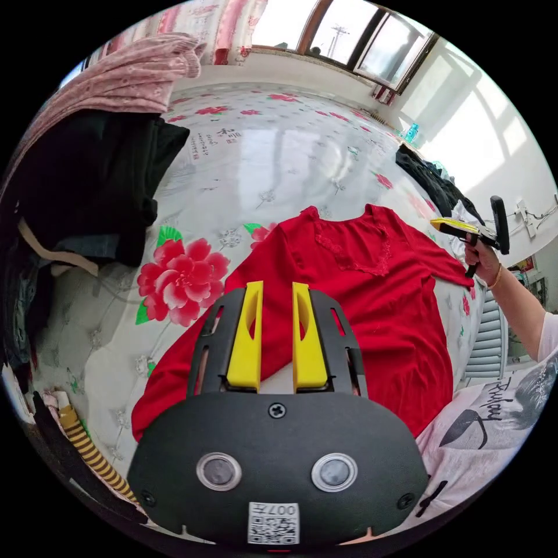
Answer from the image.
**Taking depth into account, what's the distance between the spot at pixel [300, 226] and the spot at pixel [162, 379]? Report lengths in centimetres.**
Estimated: 40.2 cm.

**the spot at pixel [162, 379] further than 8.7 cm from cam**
yes

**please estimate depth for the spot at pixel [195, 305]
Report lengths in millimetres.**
About 259 mm.

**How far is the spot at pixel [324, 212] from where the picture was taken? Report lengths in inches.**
The depth is 15.0 in.

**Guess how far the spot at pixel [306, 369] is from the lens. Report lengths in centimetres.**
About 6.6 cm.

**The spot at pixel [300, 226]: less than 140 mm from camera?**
no

